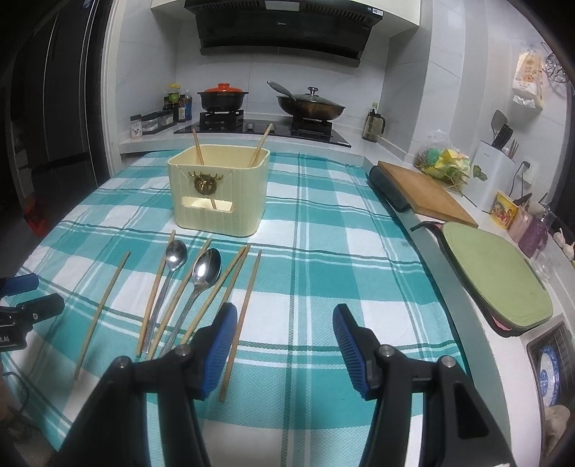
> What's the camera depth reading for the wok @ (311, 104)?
About 75.8 centimeters.
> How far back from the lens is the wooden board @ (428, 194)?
About 45.7 centimeters.
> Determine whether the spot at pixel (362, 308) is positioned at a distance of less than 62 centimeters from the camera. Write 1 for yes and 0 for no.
1
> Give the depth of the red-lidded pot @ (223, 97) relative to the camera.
About 78.5 centimeters.
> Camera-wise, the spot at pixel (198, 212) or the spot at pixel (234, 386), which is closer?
The spot at pixel (234, 386).
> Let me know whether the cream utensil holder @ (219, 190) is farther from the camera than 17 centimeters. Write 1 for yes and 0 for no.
1
